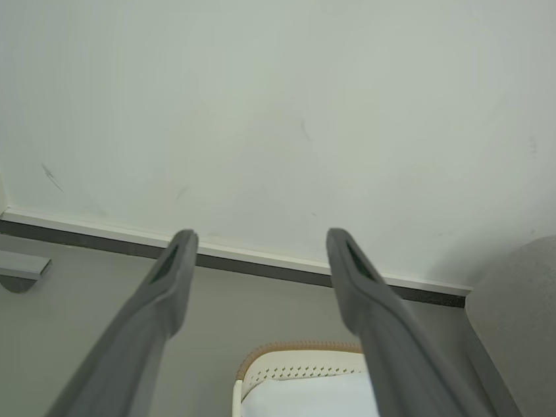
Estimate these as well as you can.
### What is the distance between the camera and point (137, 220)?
67.6 cm

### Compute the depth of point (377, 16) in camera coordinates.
49.1 cm

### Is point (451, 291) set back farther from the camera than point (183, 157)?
yes

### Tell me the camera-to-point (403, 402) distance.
5.9 cm

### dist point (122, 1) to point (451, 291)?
91.2 cm

